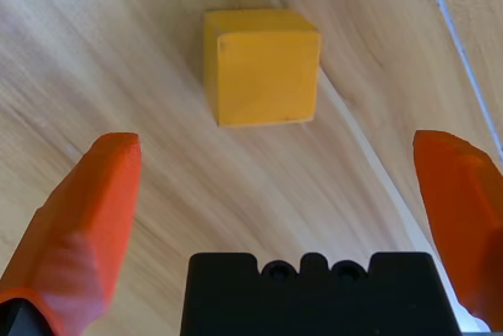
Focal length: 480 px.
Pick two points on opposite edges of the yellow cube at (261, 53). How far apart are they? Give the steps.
Real size ≈ 5.0 cm
Edges: (261, 9), (261, 124)
Apparent size = 124 − 9 = 115 px
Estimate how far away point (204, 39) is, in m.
0.208
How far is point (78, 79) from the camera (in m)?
0.207
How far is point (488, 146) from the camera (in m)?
0.282
